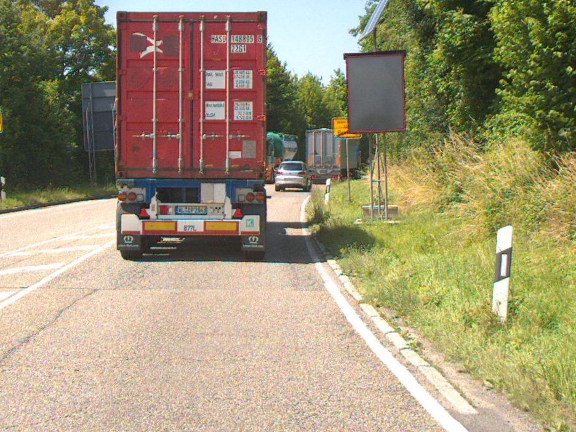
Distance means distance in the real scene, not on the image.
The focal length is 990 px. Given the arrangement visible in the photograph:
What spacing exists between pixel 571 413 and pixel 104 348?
12.5ft

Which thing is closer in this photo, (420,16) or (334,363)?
(334,363)

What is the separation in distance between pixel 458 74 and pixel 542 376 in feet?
63.9

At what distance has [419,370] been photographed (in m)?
7.60

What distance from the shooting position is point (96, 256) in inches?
647

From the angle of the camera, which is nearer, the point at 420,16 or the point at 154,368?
the point at 154,368

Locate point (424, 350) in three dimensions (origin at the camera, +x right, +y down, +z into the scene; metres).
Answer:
(1.14, 1.07, 8.52)

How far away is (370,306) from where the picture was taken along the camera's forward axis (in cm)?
1093

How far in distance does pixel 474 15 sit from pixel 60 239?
12.2 m

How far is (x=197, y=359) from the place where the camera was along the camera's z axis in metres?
7.78

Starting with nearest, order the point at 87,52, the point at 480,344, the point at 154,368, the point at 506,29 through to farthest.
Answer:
the point at 154,368
the point at 480,344
the point at 506,29
the point at 87,52

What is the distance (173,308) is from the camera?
10552mm

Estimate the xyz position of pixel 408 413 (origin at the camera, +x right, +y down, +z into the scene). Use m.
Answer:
(0.73, 1.14, 6.20)

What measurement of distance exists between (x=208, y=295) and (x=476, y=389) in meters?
5.04

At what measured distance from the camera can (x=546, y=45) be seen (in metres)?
15.6

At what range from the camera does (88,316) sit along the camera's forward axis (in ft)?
32.8

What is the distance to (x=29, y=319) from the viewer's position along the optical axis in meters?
9.65

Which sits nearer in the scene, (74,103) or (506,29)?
(506,29)

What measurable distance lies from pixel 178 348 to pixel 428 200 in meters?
15.2

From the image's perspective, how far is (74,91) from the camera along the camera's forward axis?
55.0 metres

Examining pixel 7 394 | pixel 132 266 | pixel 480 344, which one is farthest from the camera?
pixel 132 266

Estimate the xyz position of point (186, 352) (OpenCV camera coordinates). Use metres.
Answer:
(-0.82, 1.05, 8.03)

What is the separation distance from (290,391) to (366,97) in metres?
18.0
